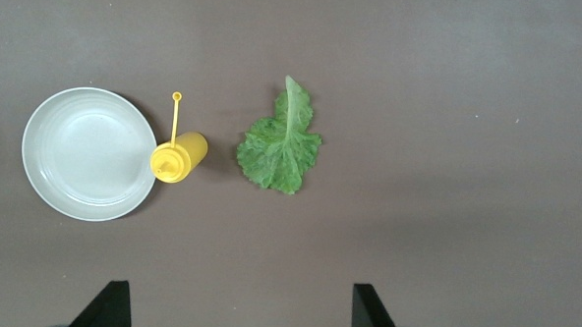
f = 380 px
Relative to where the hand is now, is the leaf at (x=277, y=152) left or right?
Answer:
right
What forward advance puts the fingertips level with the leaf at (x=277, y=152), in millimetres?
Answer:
397
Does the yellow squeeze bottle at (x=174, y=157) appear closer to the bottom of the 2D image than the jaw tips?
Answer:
no
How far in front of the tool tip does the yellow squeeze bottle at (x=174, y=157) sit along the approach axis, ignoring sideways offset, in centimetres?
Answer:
26.6
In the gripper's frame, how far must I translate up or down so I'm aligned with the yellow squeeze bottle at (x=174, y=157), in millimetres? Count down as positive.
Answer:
-25
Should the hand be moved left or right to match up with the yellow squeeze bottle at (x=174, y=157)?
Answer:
left
